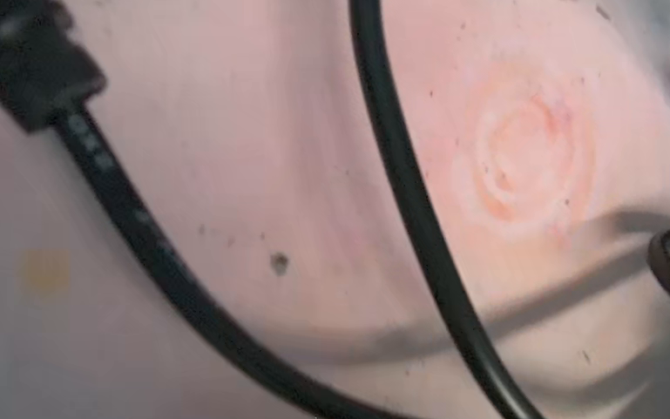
Between the surface at (646, 181) and the surface at (219, 40), the one closer to the camera is the surface at (219, 40).
The surface at (551, 0) sits 122 mm from the camera.
Going straight from the surface at (646, 181) to the surface at (551, 320) covers 40 mm.
